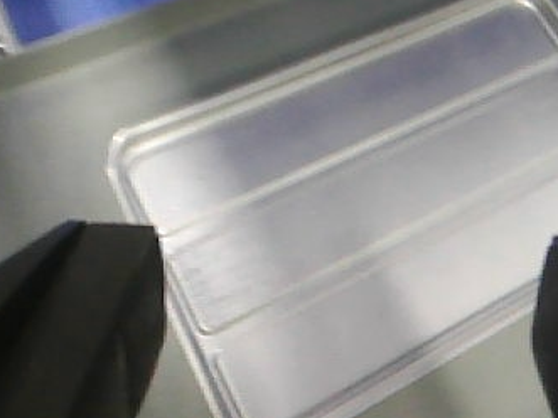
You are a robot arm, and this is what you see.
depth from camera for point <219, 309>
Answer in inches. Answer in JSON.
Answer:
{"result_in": 13.9}
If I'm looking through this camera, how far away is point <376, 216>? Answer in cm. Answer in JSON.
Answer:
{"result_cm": 37.7}
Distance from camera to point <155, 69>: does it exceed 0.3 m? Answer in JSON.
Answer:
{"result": true}
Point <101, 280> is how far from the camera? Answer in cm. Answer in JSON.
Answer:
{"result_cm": 10.5}
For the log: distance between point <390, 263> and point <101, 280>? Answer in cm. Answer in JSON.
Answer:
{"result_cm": 27.3}
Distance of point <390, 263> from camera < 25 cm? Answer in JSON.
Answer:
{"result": false}
